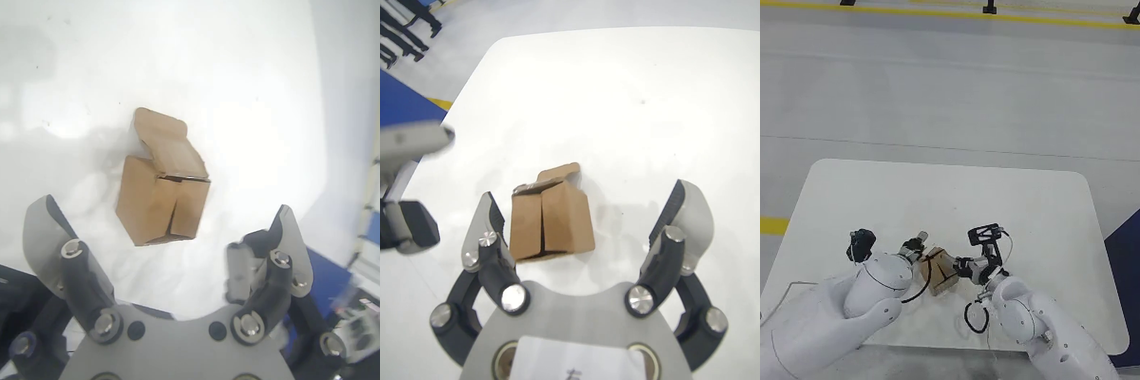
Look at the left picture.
By how much does the camera's distance to the surface at x=220, y=205 exceed its distance to the surface at x=151, y=154?
About 176 mm.

Let me know the depth of the carton at x=161, y=201.
About 205 mm.

Find the depth of the surface at x=363, y=69.
About 1877 mm.

Of the surface at x=368, y=269 and the surface at x=233, y=58, which has the smaller depth?
The surface at x=233, y=58.

is the surface at x=163, y=191 behind the surface at x=329, y=310 depth-wise
No.

need distance the surface at x=329, y=310 to the carton at x=161, y=201
About 641 mm.

Estimate the distance that separates the surface at x=363, y=69 and the surface at x=151, y=154.
About 2695 mm.

How far is the surface at x=233, y=58 to the surface at x=220, y=205?
About 244 mm.

